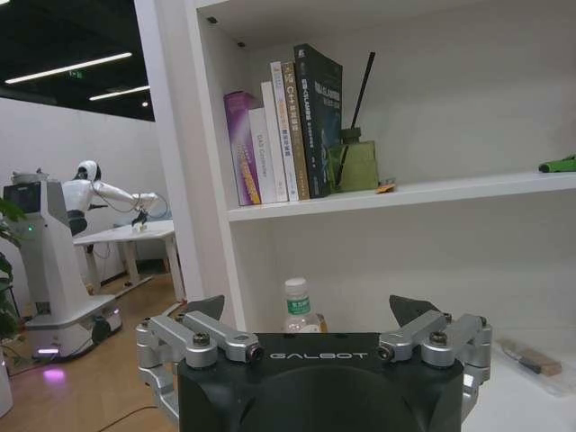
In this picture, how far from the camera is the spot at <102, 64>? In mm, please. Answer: 6117
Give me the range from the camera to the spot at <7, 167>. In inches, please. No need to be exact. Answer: 135
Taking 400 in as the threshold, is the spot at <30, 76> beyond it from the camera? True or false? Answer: False
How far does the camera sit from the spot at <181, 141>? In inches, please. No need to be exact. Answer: 35
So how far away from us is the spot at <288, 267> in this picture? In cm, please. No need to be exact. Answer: 86
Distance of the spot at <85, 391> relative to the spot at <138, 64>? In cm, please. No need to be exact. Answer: 557
